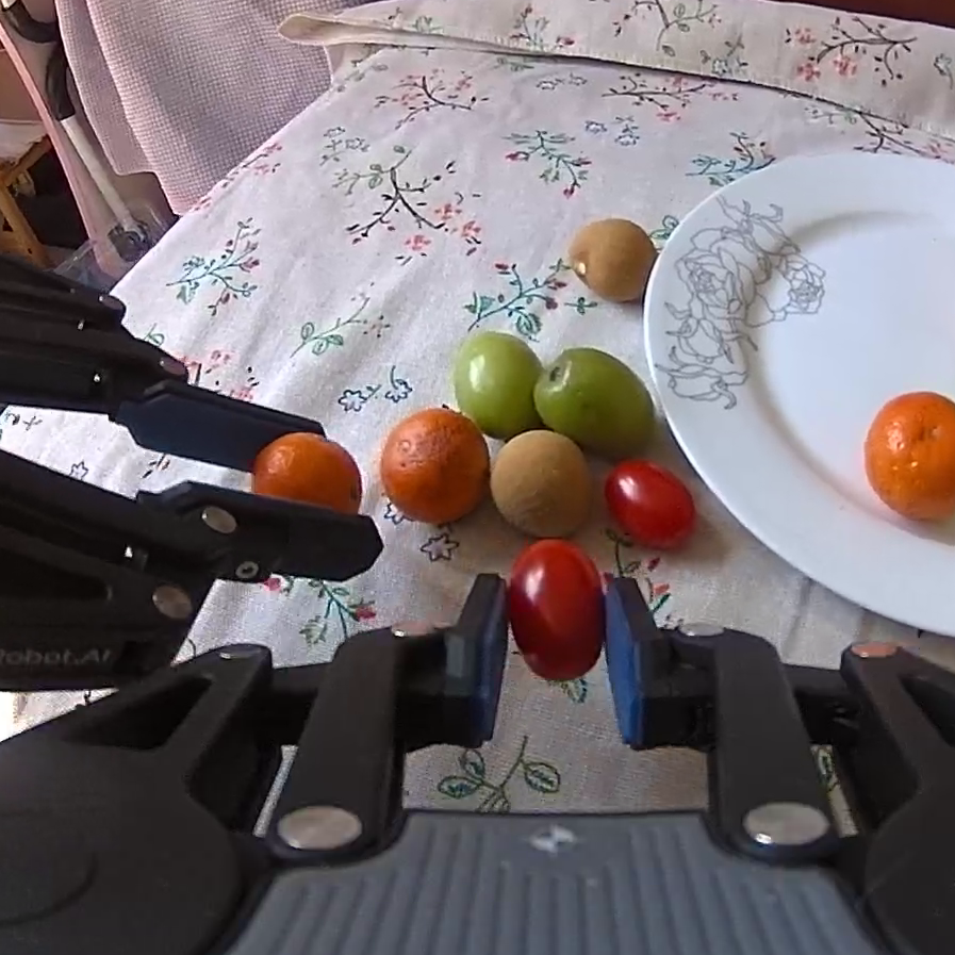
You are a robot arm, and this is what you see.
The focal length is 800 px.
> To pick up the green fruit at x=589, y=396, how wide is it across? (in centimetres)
Close to 3.4 centimetres.
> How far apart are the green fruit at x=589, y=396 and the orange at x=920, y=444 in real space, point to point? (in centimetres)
That's roughly 8.9 centimetres.
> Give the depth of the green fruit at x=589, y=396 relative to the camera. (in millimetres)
Around 213 millimetres.
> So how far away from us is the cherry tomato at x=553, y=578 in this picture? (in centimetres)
About 13.8 centimetres.
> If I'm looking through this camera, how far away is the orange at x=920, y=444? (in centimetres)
Somewhere near 18.9 centimetres.
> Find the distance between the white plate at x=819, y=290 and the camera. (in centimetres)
Close to 26.2 centimetres.
